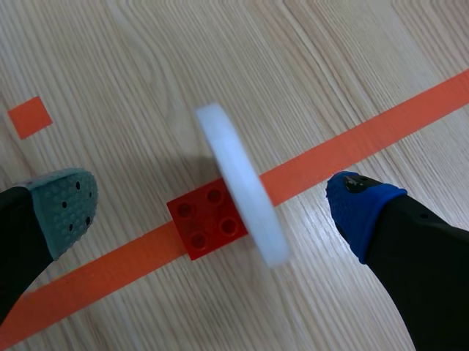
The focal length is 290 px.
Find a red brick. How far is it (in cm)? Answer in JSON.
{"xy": [206, 221], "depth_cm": 14.4}
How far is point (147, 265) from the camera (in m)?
0.158
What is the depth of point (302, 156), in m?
0.174
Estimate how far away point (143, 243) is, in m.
0.160
